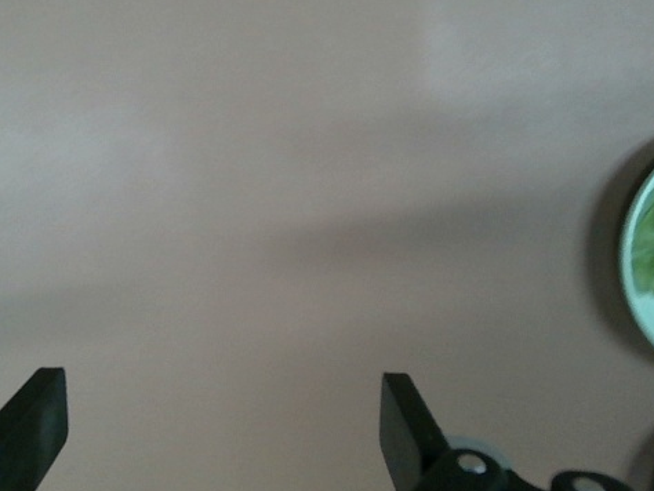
**how far till the fingertips are even with the mint plate at column 640, row 273**
~8.9 inches

**Test item: indicate whether the mint plate at column 640, row 273 is located left or right of the gripper.**
Right

